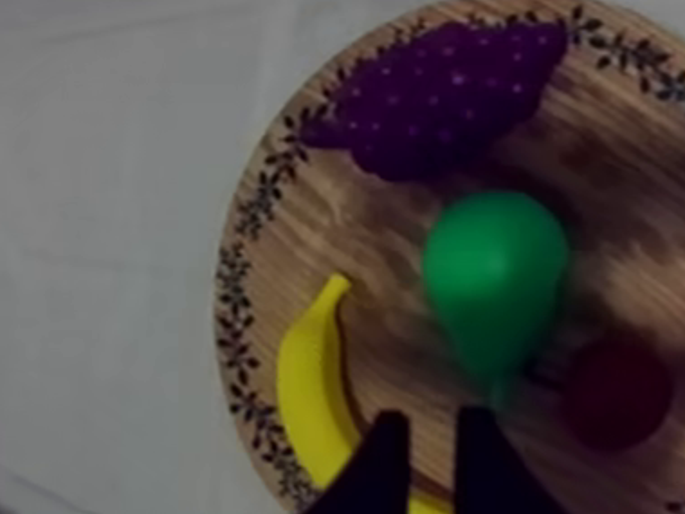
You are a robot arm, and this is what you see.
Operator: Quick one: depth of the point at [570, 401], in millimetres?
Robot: It's about 272 mm away.
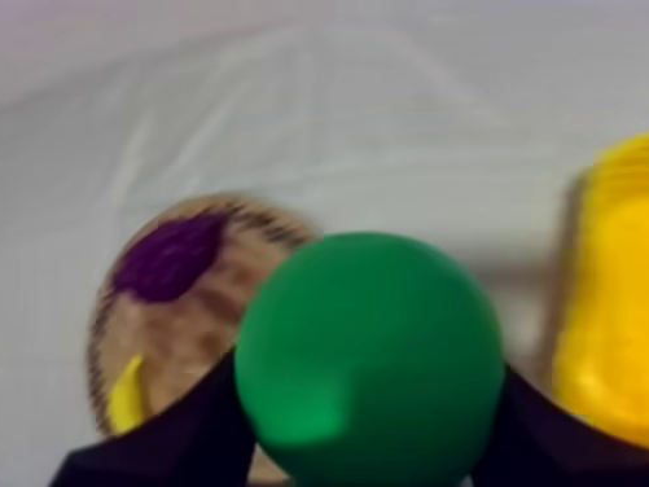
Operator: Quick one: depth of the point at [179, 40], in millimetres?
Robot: It's about 549 mm away.
